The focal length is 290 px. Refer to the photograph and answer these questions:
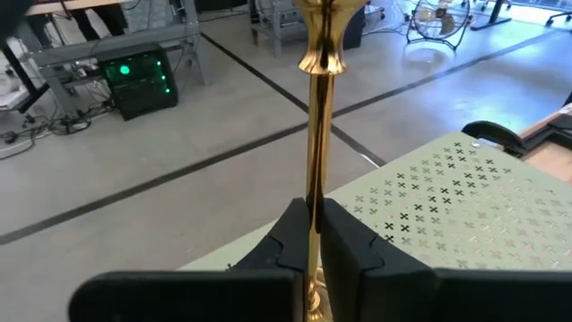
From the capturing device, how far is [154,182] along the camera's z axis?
1730 mm

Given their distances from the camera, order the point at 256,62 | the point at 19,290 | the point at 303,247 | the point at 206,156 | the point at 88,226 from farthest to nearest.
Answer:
the point at 256,62 > the point at 206,156 > the point at 88,226 > the point at 19,290 > the point at 303,247

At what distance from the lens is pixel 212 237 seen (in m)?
1.39

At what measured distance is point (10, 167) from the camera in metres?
1.92

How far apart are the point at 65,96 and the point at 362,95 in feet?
7.90

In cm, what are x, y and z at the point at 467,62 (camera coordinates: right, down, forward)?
(181.2, -102.8, 288.4)

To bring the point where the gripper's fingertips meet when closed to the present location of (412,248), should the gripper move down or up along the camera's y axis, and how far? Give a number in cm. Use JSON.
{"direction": "down", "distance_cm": 3.9}

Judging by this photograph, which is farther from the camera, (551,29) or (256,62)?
(551,29)

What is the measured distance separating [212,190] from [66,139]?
1375 millimetres

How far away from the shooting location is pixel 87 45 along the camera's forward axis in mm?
2159

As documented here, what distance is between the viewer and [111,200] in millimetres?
1624

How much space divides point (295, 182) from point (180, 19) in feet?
6.32

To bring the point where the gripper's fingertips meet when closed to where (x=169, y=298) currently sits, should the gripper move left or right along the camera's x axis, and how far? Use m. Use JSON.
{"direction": "left", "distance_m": 0.025}

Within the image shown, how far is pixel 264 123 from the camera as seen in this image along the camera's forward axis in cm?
218.0

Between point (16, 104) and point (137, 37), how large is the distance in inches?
41.46

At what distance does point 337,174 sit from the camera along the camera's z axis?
168.9cm

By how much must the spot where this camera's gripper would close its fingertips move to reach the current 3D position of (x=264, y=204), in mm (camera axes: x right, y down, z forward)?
(-132, 194, 1436)

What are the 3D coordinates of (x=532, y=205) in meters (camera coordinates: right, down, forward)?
(0.190, 0.032, 0.222)

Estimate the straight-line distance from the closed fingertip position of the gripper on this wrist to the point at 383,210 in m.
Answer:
0.14

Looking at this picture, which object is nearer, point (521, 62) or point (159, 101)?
point (159, 101)

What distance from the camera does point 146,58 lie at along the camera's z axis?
7.358 feet

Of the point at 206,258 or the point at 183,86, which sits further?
the point at 183,86

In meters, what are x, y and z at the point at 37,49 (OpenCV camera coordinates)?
(-1.771, -0.812, 2.028)

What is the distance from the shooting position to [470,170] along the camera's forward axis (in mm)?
256

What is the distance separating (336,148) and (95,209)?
4.770 feet

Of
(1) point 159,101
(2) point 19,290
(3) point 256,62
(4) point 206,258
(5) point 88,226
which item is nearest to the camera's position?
(4) point 206,258

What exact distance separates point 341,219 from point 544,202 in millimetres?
230
